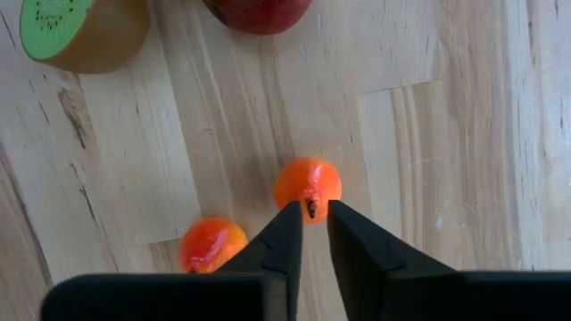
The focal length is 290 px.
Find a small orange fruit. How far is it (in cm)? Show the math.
Position in the image: (215, 240)
Endpoints: (182, 266), (234, 223)
Size in pixels = sqrt((234 - 182)^2 + (266 - 223)^2) = 67 px
Real size: about 3.1 cm
Distance = focal length * real size / size in pixels = 290 * 3.1 / 67 = 13.4 cm
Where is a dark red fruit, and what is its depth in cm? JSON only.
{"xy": [259, 17], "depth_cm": 11.3}
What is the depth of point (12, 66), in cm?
13.8
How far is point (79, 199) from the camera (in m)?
0.147
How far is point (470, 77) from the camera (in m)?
0.141
